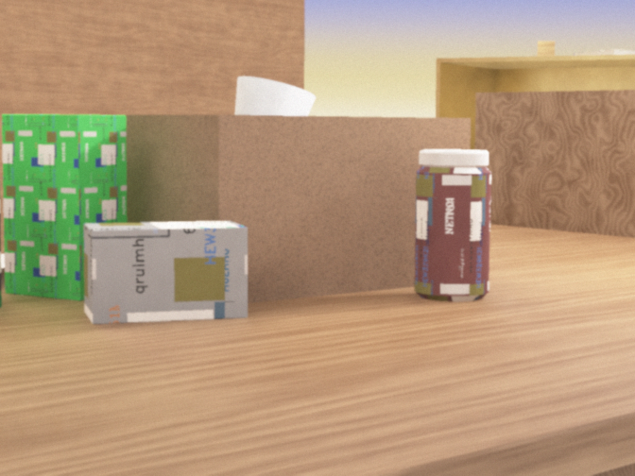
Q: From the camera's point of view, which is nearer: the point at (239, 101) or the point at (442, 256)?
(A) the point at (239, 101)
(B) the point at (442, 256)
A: B
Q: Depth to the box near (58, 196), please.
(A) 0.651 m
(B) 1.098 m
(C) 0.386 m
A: B
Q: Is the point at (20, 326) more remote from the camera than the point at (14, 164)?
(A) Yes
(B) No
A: B
